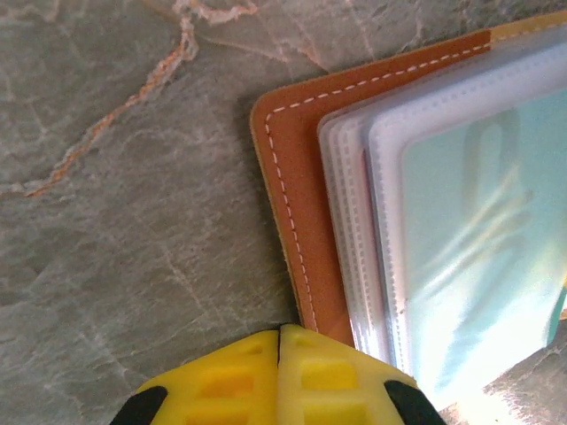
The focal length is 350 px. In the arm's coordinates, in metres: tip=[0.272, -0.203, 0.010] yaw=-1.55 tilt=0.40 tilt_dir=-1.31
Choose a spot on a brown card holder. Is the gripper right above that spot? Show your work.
Brown card holder: pixel (286, 117)
Spot straight below the gripper: (283, 341)
Gap right in the picture ≈ -0.001 m
Gap up in the picture ≈ 0.059 m
Picture right, in the arm's axes = (cos(yaw), sin(yaw)) = (cos(-1.55), sin(-1.55)) = (0.021, -1.000)
Picture up, in the arm's axes = (-sin(yaw), cos(yaw)) = (1.000, 0.021)
Move = gap right · picture right + gap up · picture up = -0.001 · (0.021, -1.000) + 0.059 · (1.000, 0.021) = (0.059, 0.002) m
Goal = tip + move = (0.272, -0.203) + (0.059, 0.002) = (0.331, -0.201) m
Length of the move = √(0.059² + 0.002²) = 0.059 m
Lined up (within 0.02 m)? 0.059 ≥ 0.02, so no
